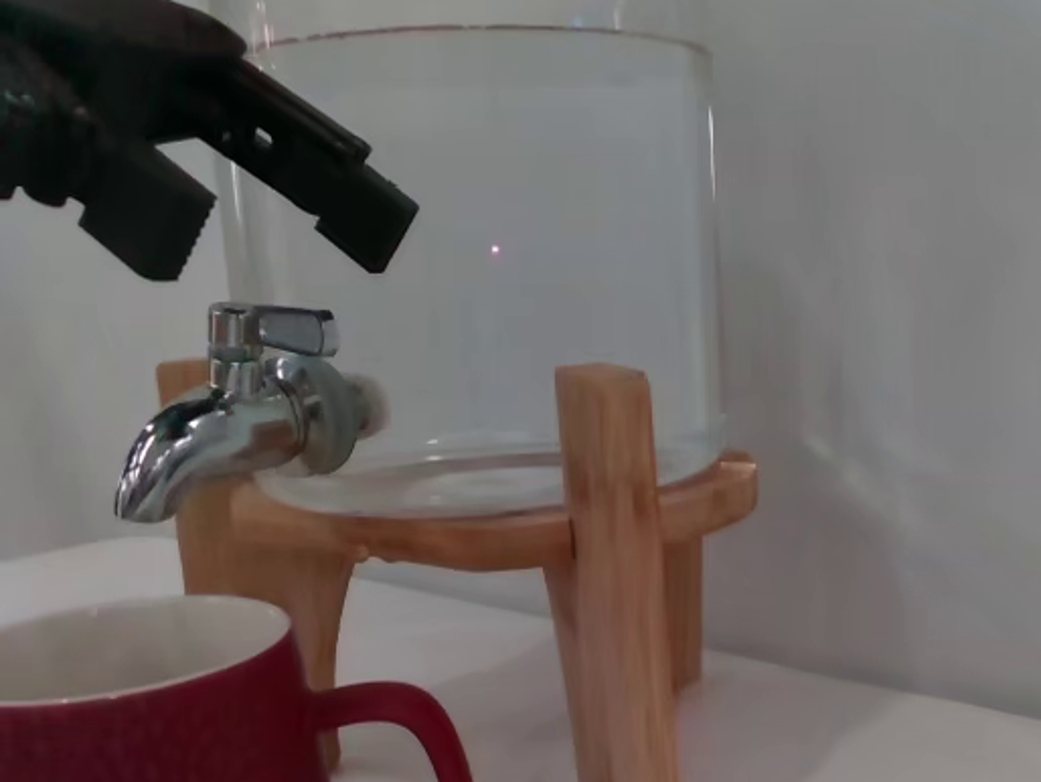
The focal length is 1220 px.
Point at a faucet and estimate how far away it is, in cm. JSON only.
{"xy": [233, 412], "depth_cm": 32.3}
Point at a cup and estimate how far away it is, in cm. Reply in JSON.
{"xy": [185, 758], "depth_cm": 26.4}
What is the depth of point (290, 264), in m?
0.343
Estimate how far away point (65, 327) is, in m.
0.849
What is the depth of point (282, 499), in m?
0.361
